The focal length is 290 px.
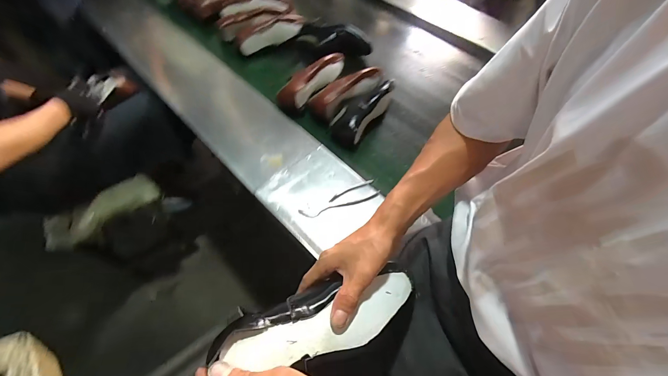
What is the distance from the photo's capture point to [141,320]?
1.246 metres

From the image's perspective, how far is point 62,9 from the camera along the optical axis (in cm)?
114.5

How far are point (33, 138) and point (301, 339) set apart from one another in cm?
78.3

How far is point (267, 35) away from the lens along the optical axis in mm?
1053

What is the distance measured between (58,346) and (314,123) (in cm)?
129.5

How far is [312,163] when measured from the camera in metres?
0.765

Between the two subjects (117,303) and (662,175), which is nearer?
(662,175)

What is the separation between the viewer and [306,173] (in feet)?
2.457

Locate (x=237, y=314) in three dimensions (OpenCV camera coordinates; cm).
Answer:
(-32.0, 41.9, 96.3)

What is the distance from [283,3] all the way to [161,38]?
0.572 metres

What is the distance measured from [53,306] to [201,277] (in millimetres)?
531

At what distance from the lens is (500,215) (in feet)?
0.946

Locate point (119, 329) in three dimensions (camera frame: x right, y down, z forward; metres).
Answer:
(-0.894, 0.587, 1.211)

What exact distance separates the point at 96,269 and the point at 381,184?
1.251 m

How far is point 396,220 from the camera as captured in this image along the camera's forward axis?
0.364 m

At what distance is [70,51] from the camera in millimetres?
1315

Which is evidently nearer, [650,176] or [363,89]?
[650,176]

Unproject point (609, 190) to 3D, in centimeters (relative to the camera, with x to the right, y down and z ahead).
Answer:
(19.3, 0.1, 20.4)

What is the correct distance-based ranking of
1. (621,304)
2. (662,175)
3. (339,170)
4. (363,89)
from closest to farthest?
(662,175)
(621,304)
(339,170)
(363,89)

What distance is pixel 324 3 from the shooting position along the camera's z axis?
1310 millimetres

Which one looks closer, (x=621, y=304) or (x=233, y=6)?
(x=621, y=304)

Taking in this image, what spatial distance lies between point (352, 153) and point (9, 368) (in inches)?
30.49

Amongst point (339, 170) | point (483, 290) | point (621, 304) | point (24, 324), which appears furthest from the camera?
point (24, 324)
